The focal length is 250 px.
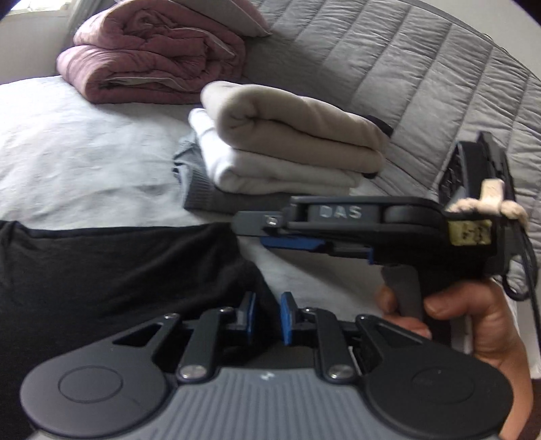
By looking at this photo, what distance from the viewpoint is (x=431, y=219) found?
10.6cm

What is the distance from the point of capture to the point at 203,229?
199mm

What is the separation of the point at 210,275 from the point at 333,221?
90mm

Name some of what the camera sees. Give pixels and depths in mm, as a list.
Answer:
- black garment [111, 271]: 136 mm
- grey quilted cover [405, 68]: 486 mm
- pink comforter [152, 57]: 472 mm
- pale bed sheet [84, 152]: 240 mm

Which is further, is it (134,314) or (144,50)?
(144,50)

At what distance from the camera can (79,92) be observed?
0.427 metres

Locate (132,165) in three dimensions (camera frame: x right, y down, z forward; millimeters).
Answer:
(-155, -85, 255)

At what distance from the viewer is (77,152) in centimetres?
23.3

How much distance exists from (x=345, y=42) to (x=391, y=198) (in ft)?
2.412

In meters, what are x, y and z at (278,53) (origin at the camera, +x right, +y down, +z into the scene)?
(0.038, -0.592, 0.652)

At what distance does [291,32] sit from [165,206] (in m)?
0.794

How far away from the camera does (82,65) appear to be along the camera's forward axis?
1.333ft

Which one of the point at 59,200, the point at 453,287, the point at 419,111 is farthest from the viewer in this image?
the point at 419,111

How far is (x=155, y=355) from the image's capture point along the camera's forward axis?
0.214ft

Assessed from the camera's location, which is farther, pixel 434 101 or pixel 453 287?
pixel 434 101

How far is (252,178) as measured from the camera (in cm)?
23.5

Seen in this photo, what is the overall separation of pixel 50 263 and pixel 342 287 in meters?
0.234

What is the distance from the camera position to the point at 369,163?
0.839 ft
